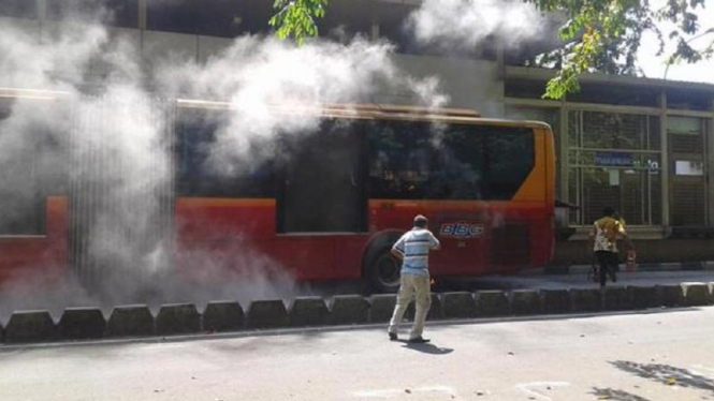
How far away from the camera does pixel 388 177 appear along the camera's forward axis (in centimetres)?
1022

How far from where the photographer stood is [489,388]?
5359 millimetres

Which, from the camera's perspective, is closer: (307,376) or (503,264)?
(307,376)

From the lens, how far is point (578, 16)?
7453 millimetres

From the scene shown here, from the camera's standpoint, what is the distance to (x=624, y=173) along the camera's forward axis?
18938 millimetres

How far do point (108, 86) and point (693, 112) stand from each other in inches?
674

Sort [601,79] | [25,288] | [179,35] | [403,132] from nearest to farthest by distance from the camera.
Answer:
[25,288]
[403,132]
[179,35]
[601,79]

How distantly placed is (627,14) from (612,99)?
1195 centimetres

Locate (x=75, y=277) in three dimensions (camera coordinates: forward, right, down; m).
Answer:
(8.54, -3.59, 0.98)

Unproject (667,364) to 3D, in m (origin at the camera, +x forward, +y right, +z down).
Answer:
(6.33, 2.94, 1.55)

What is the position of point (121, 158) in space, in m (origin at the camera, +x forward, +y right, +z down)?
(8.77, -3.08, -0.56)

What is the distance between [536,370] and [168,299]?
208 inches

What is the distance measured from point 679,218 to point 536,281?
8.63 metres

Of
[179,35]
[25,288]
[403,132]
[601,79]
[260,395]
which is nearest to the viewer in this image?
[260,395]

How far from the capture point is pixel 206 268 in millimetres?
9133

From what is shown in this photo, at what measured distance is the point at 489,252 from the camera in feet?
35.4

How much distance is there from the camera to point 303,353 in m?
6.59

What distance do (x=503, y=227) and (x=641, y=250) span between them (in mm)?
7182

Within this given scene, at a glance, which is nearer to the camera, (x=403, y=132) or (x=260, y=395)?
(x=260, y=395)

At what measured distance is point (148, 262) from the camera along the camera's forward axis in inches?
349

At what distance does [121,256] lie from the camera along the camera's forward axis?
345 inches

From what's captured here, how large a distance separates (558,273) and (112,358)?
10606 mm

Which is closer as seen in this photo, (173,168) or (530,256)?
(173,168)
